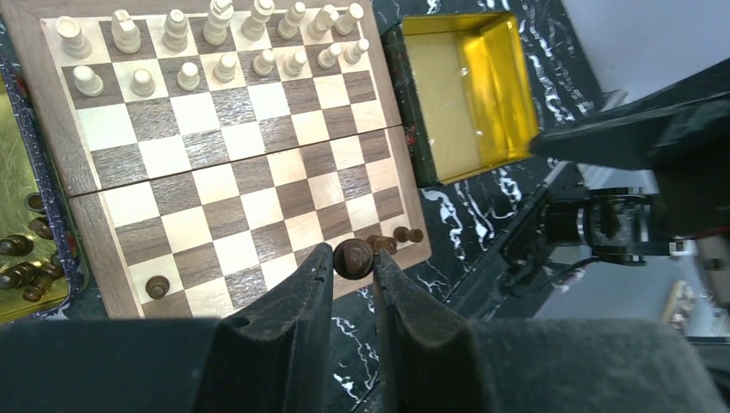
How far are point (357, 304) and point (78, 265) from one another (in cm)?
24.0

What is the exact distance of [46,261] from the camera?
25.8 centimetres

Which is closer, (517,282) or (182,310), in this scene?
(182,310)

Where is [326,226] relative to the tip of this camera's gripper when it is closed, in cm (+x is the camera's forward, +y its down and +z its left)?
(19.3, -0.2, 2.7)

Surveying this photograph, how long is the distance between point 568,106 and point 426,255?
35.4 cm

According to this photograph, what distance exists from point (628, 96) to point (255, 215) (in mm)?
634

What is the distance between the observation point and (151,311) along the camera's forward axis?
277 millimetres

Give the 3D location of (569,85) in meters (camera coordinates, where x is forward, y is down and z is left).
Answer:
(0.555, -0.187, -0.318)

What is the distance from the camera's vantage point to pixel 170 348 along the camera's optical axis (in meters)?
0.033

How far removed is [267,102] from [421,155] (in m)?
0.156

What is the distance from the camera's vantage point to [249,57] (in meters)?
0.313

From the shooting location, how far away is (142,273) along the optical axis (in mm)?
274

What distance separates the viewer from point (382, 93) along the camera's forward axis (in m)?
0.372

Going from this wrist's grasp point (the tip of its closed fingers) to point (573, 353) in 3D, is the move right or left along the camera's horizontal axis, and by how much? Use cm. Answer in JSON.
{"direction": "right", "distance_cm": 2.1}

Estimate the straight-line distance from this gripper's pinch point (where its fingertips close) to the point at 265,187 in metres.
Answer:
0.188

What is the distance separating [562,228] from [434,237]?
0.602 feet

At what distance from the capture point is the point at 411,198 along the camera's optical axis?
387 millimetres

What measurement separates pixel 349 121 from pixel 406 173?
0.264 feet

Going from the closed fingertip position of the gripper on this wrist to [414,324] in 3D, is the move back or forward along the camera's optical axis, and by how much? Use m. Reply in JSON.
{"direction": "back", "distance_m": 0.077}

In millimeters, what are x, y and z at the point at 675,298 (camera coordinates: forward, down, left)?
(693, 166, -598)

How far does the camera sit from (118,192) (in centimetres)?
26.7

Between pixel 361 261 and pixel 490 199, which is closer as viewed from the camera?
pixel 361 261

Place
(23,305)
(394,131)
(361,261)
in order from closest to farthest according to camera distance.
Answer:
(361,261) < (23,305) < (394,131)

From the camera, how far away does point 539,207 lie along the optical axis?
0.505 m

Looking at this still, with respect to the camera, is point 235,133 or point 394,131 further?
point 394,131

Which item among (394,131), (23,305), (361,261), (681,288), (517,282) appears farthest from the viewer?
(681,288)

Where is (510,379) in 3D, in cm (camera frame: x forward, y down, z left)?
(3.2, 1.4, -1.3)
